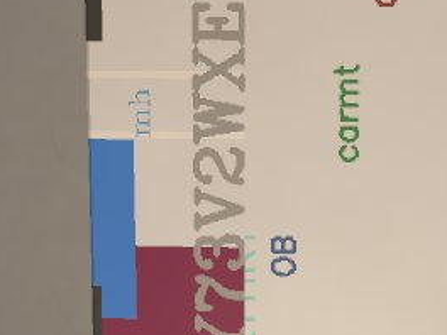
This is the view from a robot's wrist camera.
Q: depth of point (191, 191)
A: approx. 332 millimetres
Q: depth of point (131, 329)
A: approx. 349 millimetres
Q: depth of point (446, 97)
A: approx. 305 millimetres
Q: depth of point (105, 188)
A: approx. 339 millimetres
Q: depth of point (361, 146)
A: approx. 315 millimetres
